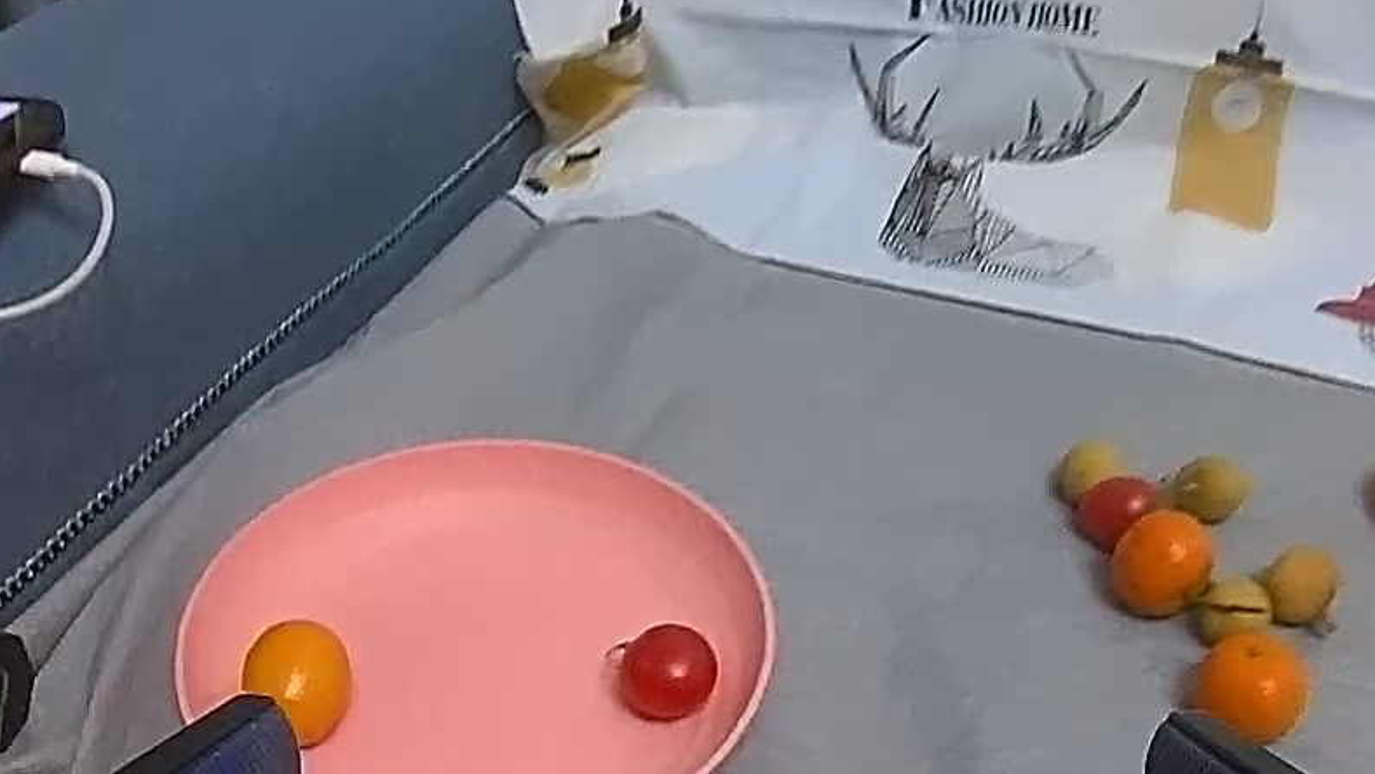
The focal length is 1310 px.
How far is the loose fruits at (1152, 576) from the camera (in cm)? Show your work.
Actual size ≈ 4.0 cm
Edges: (1128, 609), (1195, 519)
Apparent size = √((1195 − 1128)² + (609 − 519)²) = 112 px
Depth = focal length × actual size / apparent size = 1310 × 4.0 / 112 = 46.8 cm
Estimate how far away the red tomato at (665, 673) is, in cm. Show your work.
Actual size ≈ 3.4 cm
Edges: (613, 685), (718, 662)
Apparent size = √((718 − 613)² + (685 − 662)²) = 107 px
Depth = focal length × actual size / apparent size = 1310 × 3.4 / 107 = 41.6 cm
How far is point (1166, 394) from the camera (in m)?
0.570
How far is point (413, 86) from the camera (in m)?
0.623
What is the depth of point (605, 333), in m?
0.598
